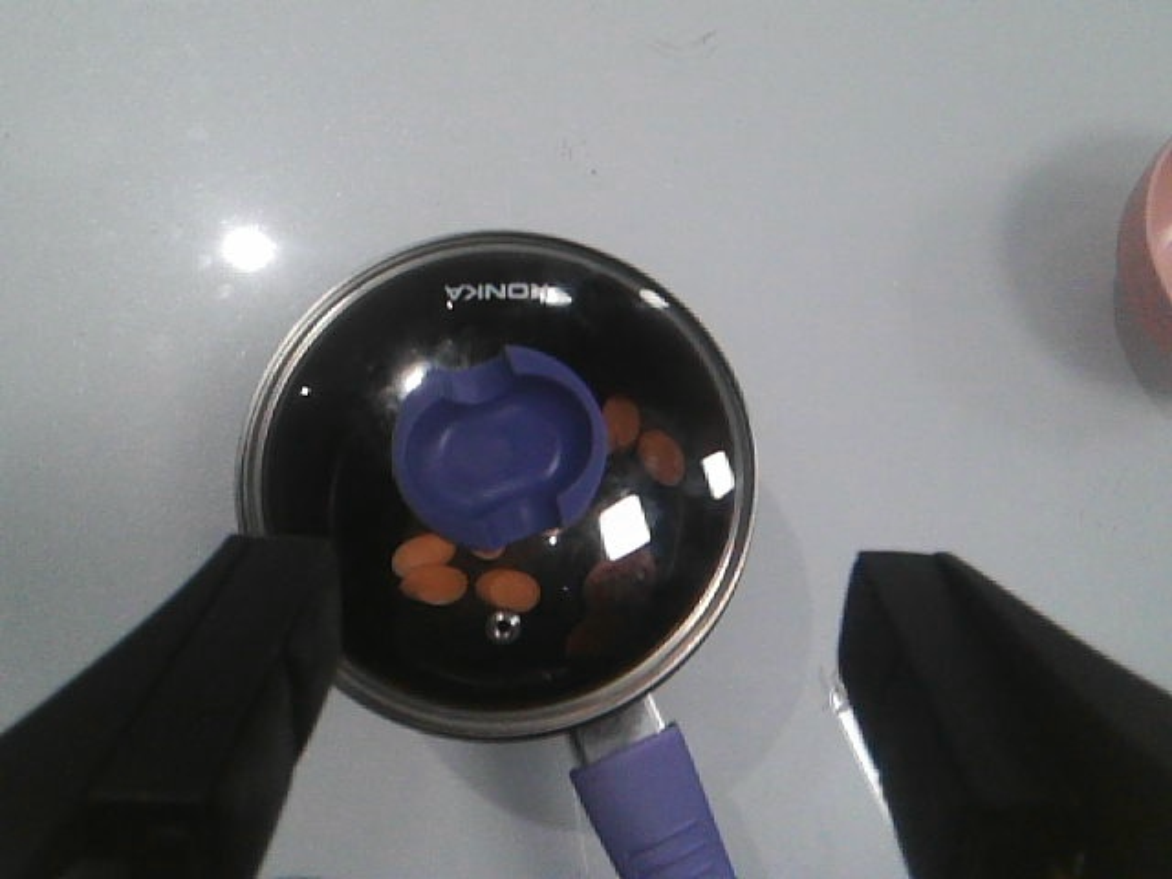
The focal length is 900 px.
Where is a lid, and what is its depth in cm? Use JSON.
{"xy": [506, 422], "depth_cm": 26.1}
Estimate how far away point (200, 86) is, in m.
0.425
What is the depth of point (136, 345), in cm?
39.5
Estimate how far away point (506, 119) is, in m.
0.429
